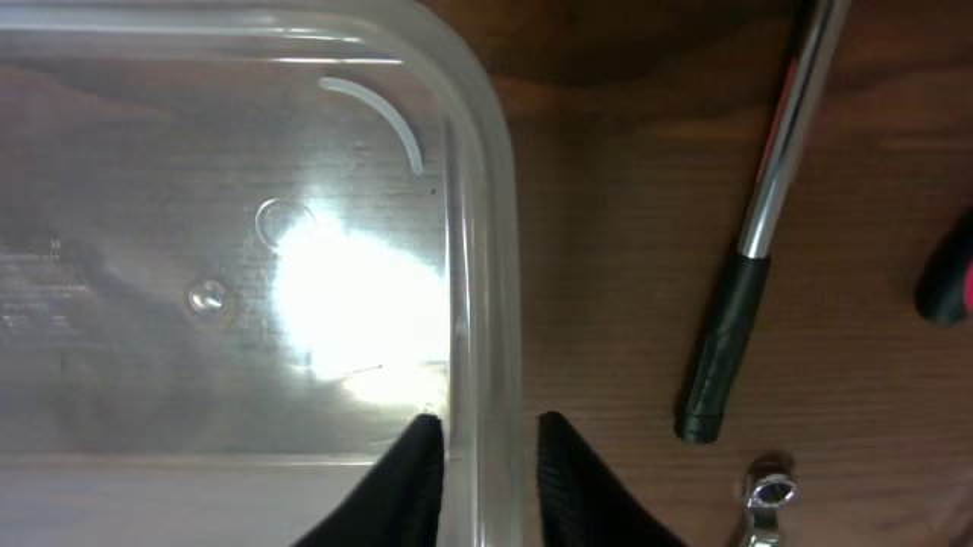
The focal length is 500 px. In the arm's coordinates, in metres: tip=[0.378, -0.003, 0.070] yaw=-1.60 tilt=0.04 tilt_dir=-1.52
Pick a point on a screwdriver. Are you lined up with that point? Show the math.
Screwdriver: at (735, 304)
Spot straight below the gripper: (474, 275)
Error right in the image: about 0.087 m
Error up in the image: about -0.006 m
Image right, in the arm's axes = (cos(yaw), sin(yaw)) = (cos(-1.60), sin(-1.60)) = (-0.029, -1.000)
Image up, in the arm's axes = (-sin(yaw), cos(yaw)) = (1.000, -0.029)
Move = error right * image right + error up * image up = 0.087 * (-0.029, -1.000) + (-0.006) * (1.000, -0.029) = (-0.009, -0.087) m
Target = tip + move = (0.378, -0.003) + (-0.009, -0.087) = (0.369, -0.090) m
Length of the move = sqrt((-0.009)^2 + (-0.087)^2) = 0.087 m
Lined up (within 0.02 m)? 0.087 >= 0.02, so no
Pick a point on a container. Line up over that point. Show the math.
Container: at (262, 301)
Spot straight below the gripper: (474, 275)
Error right in the image: about -0.075 m
Error up in the image: about -0.012 m
Image right, in the arm's axes = (cos(yaw), sin(yaw)) = (cos(-1.60), sin(-1.60)) = (-0.029, -1.000)
Image up, in the arm's axes = (-sin(yaw), cos(yaw)) = (1.000, -0.029)
Move = error right * image right + error up * image up = -0.075 * (-0.029, -1.000) + (-0.012) * (1.000, -0.029) = (-0.010, 0.075) m
Target = tip + move = (0.378, -0.003) + (-0.010, 0.075) = (0.368, 0.072) m
Length of the move = sqrt((-0.010)^2 + 0.075^2) = 0.076 m
Lined up to begin with (within 0.02 m)? 0.076 >= 0.02, so no
